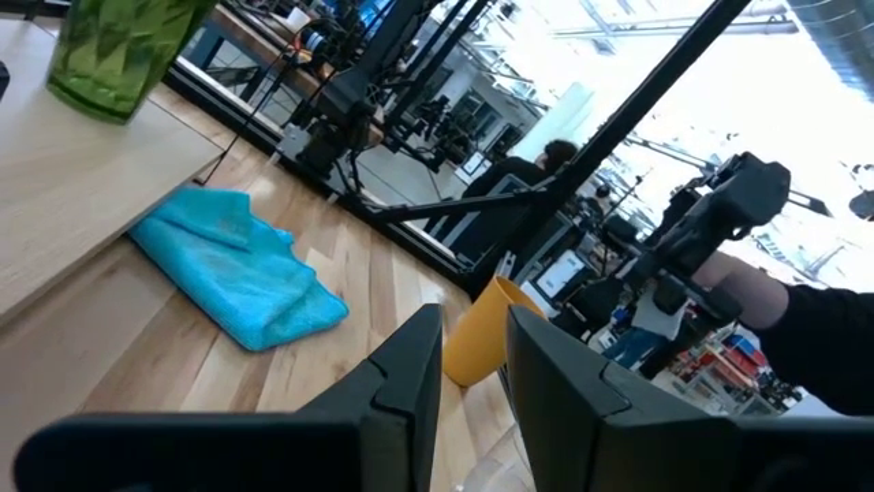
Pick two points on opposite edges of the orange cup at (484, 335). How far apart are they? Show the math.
Actual span ~ 13.4 cm
Edge pixels: (448, 377), (522, 292)
Span in the image = sqrt((522 - 448)**2 + (377 - 292)**2) = 113 px
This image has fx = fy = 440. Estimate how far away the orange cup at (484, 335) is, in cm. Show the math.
Distance from the camera = focal length * actual span / span in the image = 440 * 13.4 / 113 = 52.2 cm
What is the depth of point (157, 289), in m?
0.320
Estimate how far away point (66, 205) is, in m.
0.251
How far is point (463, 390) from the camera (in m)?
0.520
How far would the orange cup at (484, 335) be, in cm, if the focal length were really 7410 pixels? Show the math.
Distance from the camera = focal length * actual span / span in the image = 7410 * 13.4 / 113 = 878.7 cm
